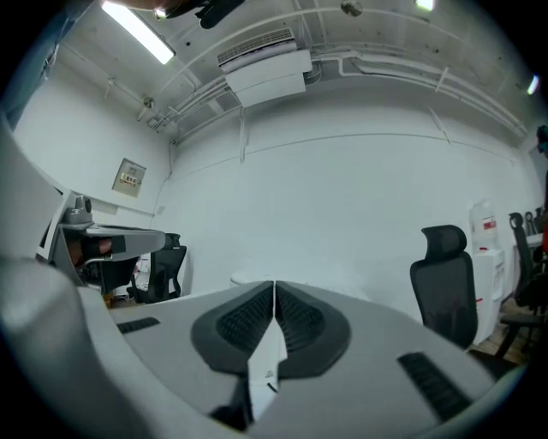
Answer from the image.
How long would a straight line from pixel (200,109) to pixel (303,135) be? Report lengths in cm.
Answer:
Straight line: 178.8 cm.
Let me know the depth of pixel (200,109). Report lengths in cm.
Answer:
I'd estimate 155.8 cm.
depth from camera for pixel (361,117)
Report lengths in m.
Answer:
0.991 m, roughly.
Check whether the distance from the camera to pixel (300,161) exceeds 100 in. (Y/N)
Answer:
N
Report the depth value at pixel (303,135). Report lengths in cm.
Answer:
Around 117.5 cm.
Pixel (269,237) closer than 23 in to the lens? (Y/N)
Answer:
N
